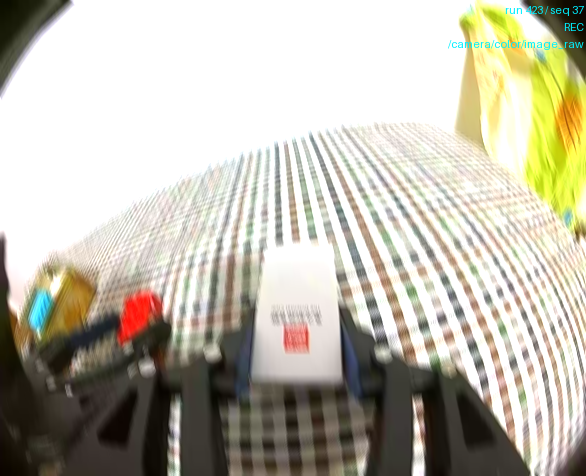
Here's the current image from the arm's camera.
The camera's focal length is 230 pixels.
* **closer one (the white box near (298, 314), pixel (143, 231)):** the white box near (298, 314)
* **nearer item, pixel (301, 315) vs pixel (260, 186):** pixel (301, 315)
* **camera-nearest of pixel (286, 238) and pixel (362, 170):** pixel (286, 238)
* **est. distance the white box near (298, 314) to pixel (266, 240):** 10 centimetres
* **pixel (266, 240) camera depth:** 19 centimetres
